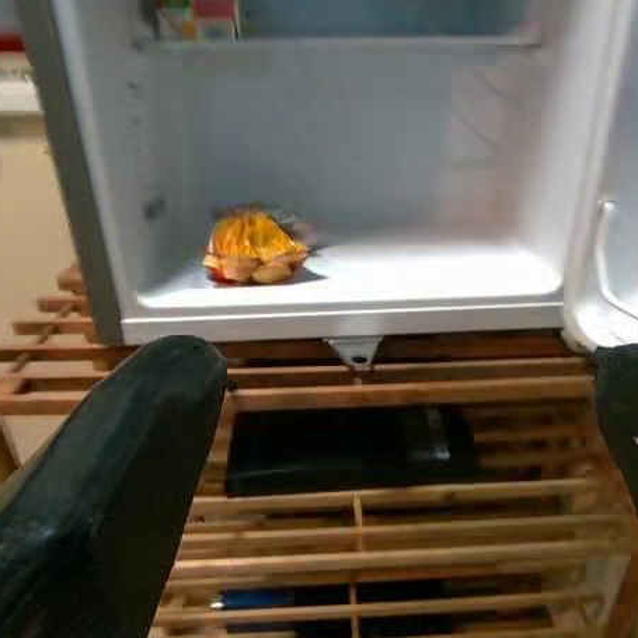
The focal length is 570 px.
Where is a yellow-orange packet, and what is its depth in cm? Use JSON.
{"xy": [251, 247], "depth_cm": 45.8}
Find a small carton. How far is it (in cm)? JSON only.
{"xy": [195, 4], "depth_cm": 45.8}
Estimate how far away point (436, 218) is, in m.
0.598
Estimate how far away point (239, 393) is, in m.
0.395
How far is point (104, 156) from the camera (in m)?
0.389
